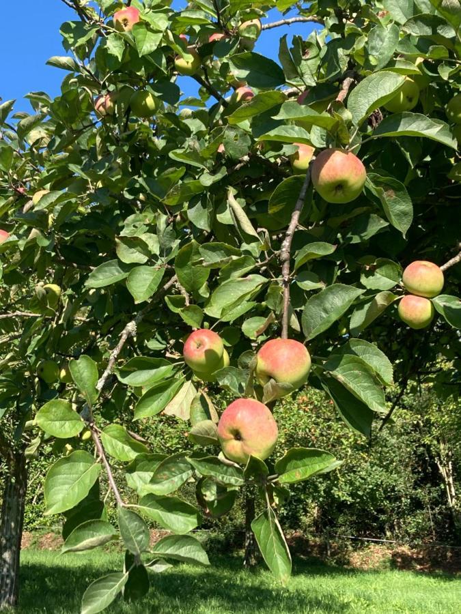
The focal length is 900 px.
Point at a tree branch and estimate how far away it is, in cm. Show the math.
Position in the image: (288, 249)
Edges: (283, 338), (309, 167)
Size in the image = sqrt((309 - 283)^2 + (338 - 167)^2) = 173 px
Actual size: about 22.5 cm
Depth = focal length * actual size / size in the image = 900 * 22.5 / 173 = 117.1 cm
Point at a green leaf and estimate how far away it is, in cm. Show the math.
Position in the image: (272, 544)
Edges: (261, 513), (285, 583)
Size in the image = sqrt((285 - 261)^2 + (583 - 513)^2) = 74 px
Actual size: about 8.7 cm
Depth = focal length * actual size / size in the image = 900 * 8.7 / 74 = 105.8 cm
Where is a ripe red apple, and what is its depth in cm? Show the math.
Position in the image: (247, 430)
Edges: (246, 462), (247, 398)
Size in the image = sqrt((247 - 246)^2 + (462 - 398)^2) = 64 px
Actual size: about 7.6 cm
Depth = focal length * actual size / size in the image = 900 * 7.6 / 64 = 106.9 cm
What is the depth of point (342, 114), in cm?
117.0
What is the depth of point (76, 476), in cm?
110.7
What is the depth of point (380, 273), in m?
1.377
